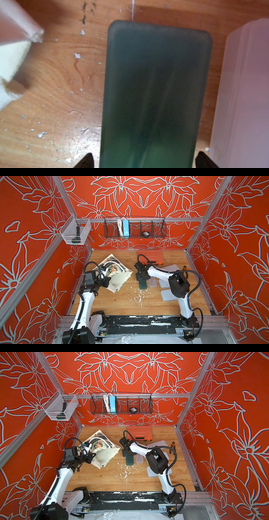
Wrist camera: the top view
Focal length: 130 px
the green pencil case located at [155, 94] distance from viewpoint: 3 in.
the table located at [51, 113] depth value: 5 in.
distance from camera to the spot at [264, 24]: 4 in.
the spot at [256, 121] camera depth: 4 in.
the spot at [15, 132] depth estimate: 5 in.
